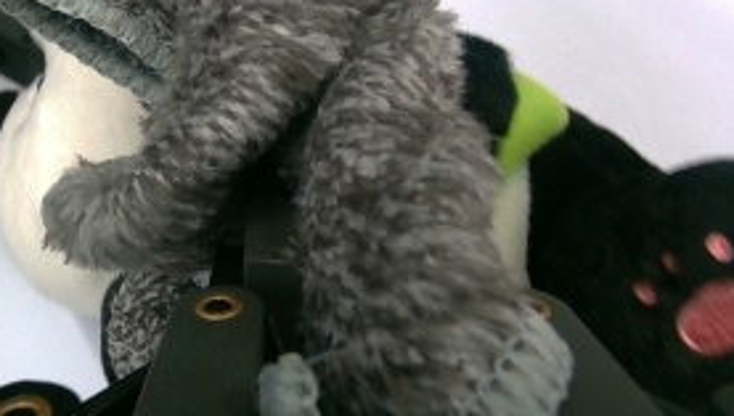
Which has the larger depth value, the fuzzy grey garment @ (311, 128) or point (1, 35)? The more distant is point (1, 35).
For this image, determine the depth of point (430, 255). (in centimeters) Point (430, 255) sits about 6.8 centimeters away.
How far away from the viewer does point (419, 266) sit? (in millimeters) Somewhere near 68 millimeters.
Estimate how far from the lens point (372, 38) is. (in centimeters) Depth: 8.4 centimeters.
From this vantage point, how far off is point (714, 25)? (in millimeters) It's 235 millimeters away.
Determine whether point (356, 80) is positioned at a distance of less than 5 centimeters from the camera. No
